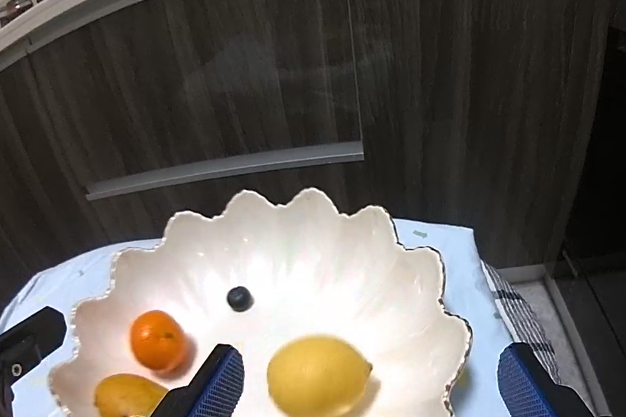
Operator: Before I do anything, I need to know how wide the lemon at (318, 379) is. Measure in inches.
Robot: Something like 2.3in.
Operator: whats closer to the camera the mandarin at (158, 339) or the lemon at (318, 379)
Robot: Closer: the lemon
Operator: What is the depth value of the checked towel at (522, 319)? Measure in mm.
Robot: Around 290mm.
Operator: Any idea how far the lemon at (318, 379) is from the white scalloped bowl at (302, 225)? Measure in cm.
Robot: Estimated: 14.6cm.
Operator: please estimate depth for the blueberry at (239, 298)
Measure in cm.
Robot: 30.2cm.
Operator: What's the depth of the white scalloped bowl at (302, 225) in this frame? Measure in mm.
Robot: It's roughly 315mm from the lens.
